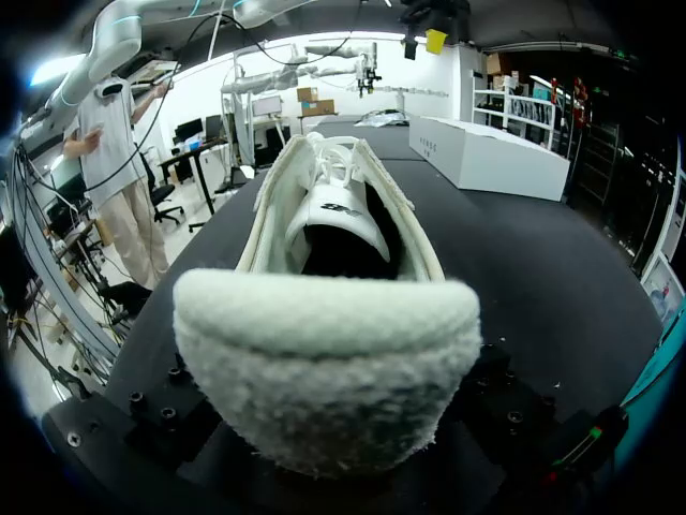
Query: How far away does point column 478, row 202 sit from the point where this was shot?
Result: Around 29.8 cm.
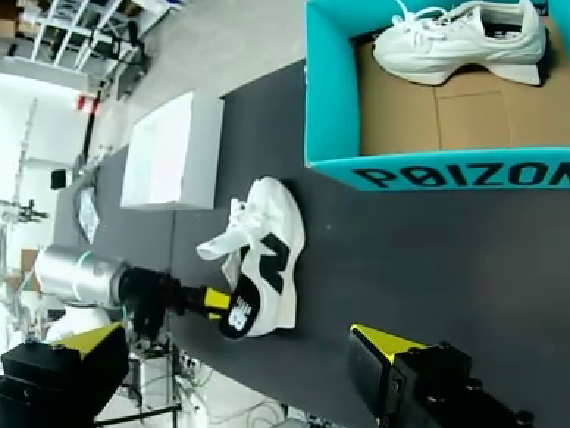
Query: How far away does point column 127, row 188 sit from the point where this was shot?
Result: Around 90.4 cm.
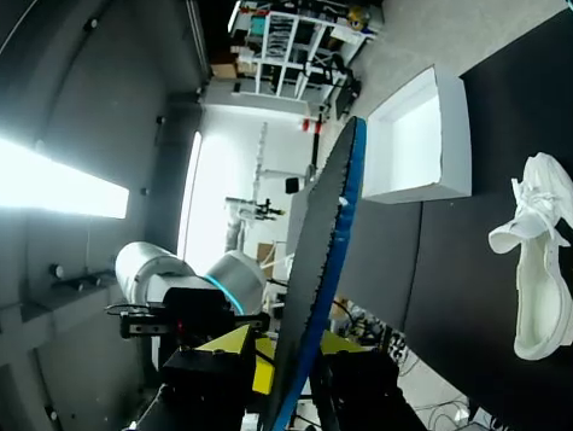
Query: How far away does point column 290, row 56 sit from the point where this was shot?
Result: Around 362.4 cm.
